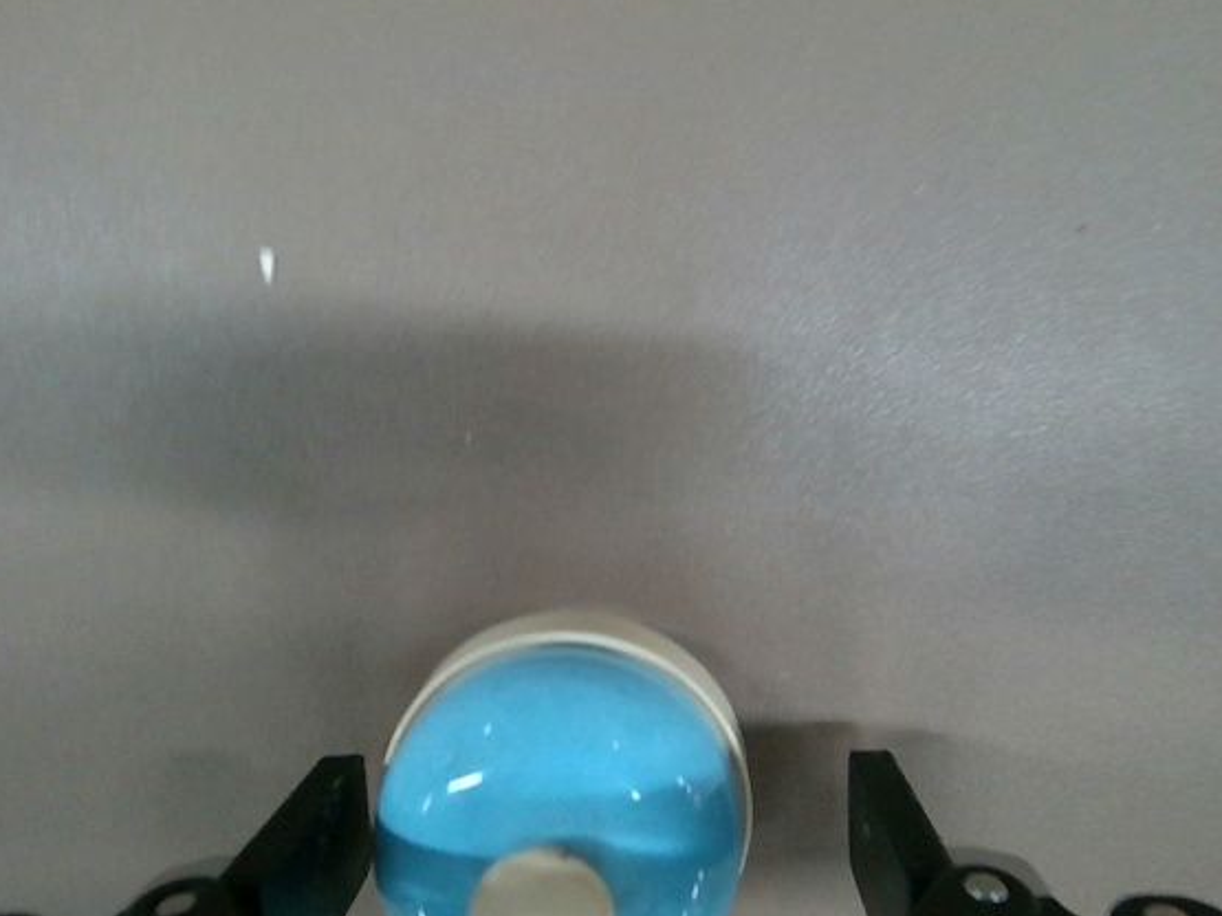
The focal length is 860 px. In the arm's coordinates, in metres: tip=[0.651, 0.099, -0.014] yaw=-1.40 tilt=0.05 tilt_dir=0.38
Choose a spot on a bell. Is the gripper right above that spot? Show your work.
Bell: at (564, 809)
Spot straight below the gripper: (607, 771)
Offset right in the image ≈ -0.003 m
Offset up in the image ≈ 0.015 m (as if seen from straight overhead; perspective puts the point's pixel below the landing spot)
Image right, in the arm's axes = (cos(yaw), sin(yaw)) = (cos(-1.40), sin(-1.40)) = (0.170, -0.985)
Image up, in the arm's axes = (-sin(yaw), cos(yaw)) = (0.985, 0.170)
Move = offset right × image right + offset up × image up = -0.003 × (0.170, -0.985) + 0.015 × (0.985, 0.170) = (0.014, 0.006) m
New position = tip + move = (0.651, 0.099) + (0.014, 0.006) = (0.665, 0.105) m
Distance to move = √(0.014² + 0.006²) = 0.015 m
Lined up (within 0.02 m)? 0.015 < 0.02, so yes
